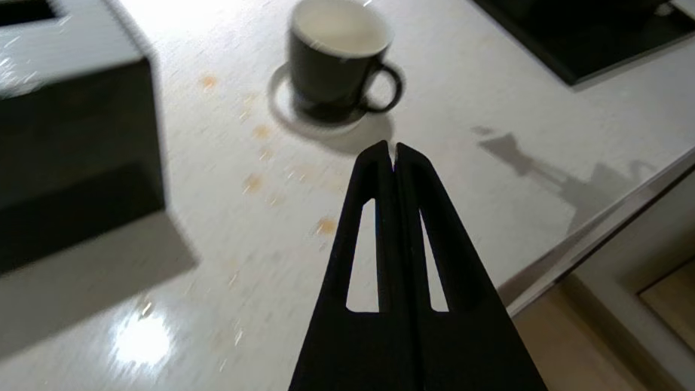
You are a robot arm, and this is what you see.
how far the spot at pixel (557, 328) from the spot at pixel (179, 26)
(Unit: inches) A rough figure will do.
48 inches

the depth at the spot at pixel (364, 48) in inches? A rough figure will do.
17 inches

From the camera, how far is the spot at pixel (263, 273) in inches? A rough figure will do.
15 inches

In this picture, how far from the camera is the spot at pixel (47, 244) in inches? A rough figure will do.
14 inches

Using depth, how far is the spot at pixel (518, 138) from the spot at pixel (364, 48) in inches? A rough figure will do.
9 inches

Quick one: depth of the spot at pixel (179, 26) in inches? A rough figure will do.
21 inches

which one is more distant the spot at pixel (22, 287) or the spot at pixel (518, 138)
the spot at pixel (518, 138)

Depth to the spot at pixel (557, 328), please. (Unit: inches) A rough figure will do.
52 inches

